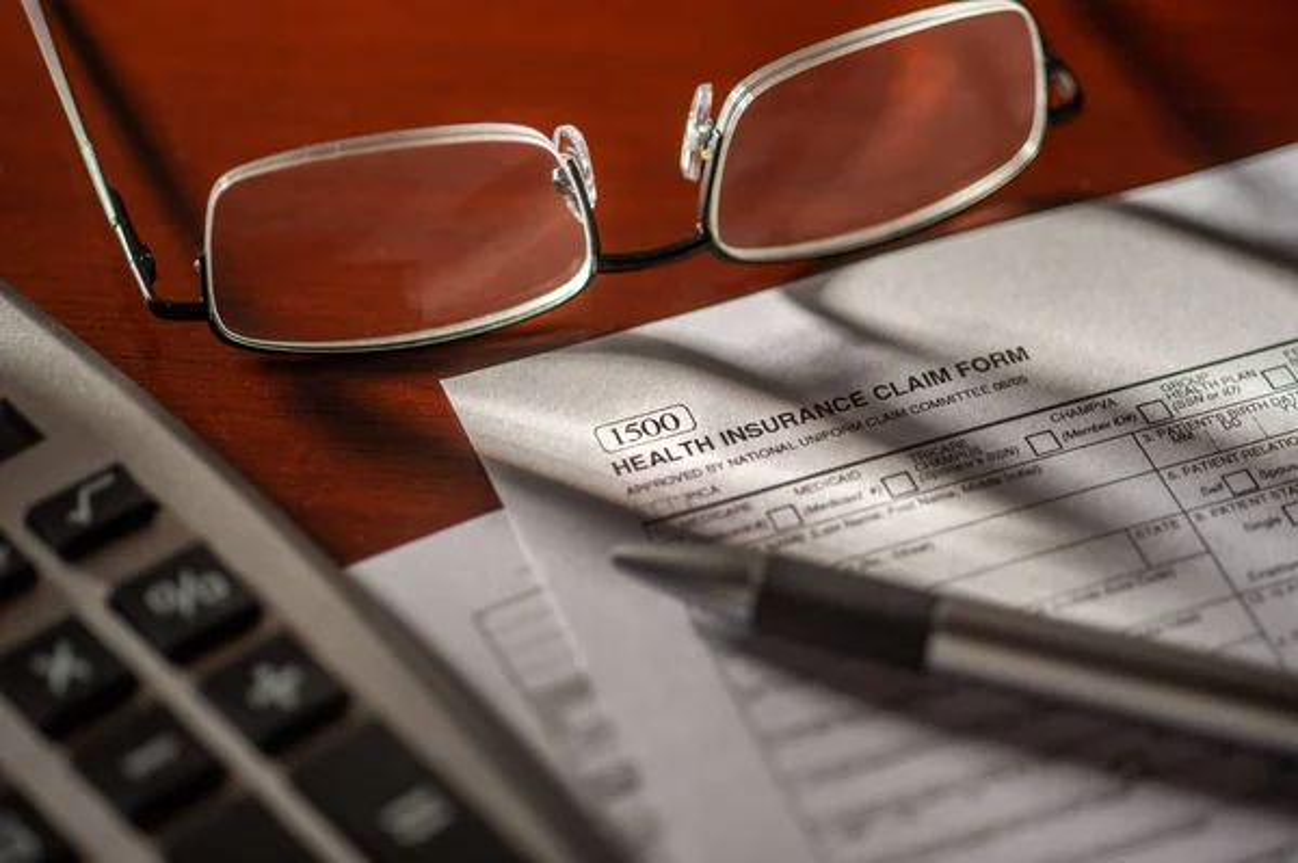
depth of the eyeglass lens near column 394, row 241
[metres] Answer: Around 0.284 m
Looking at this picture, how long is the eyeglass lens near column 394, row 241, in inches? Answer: Around 1.9 in
